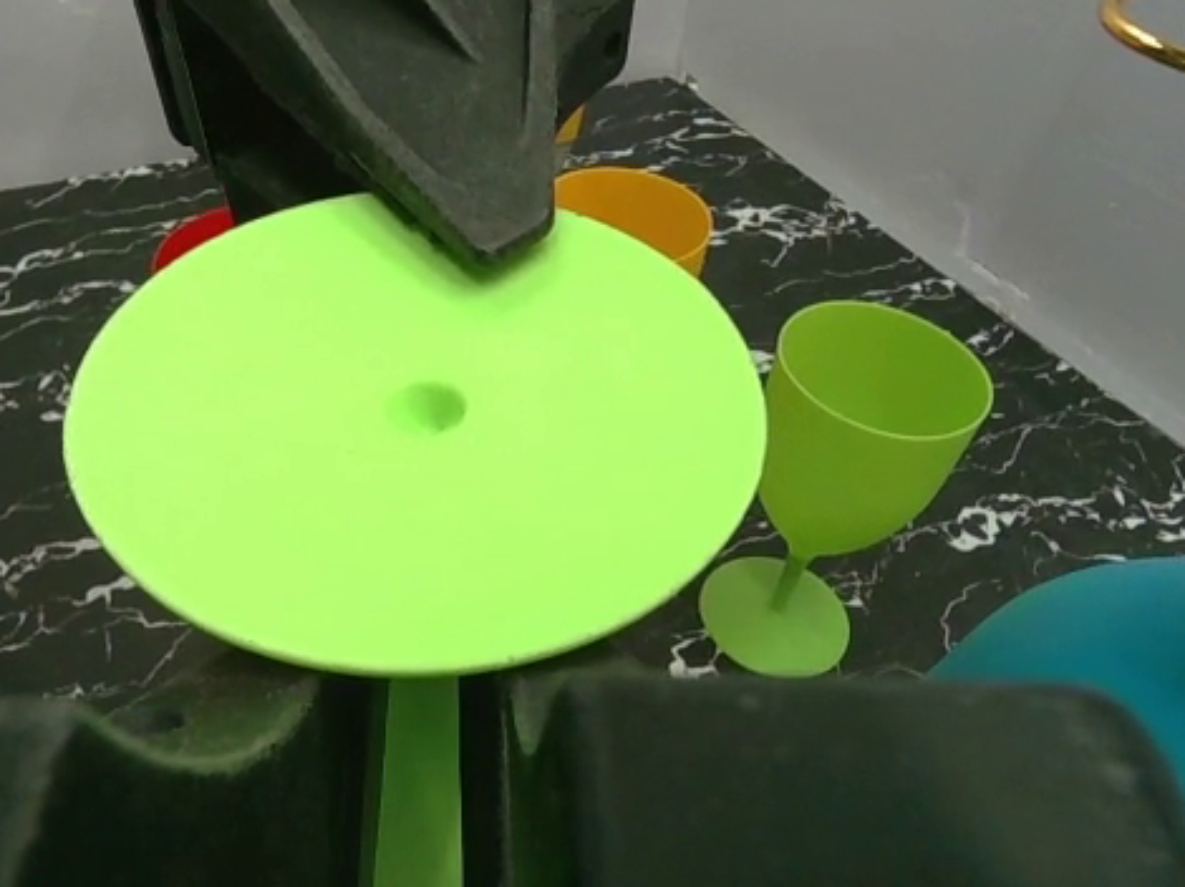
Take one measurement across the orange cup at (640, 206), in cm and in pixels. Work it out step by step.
Physical size ~ 7.5 cm
Opposite edges: (572, 172), (707, 239)
Apparent size = sqrt((707 - 572)**2 + (239 - 172)**2) = 151 px
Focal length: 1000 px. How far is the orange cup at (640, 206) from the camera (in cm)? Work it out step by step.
Distance = focal length * physical size / apparent size = 1000 * 7.5 / 151 = 49.7 cm
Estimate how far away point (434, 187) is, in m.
0.123
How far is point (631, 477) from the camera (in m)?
0.099
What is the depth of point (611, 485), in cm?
9.8
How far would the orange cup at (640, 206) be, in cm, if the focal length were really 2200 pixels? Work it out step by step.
Distance = focal length * physical size / apparent size = 2200 * 7.5 / 151 = 109.3 cm
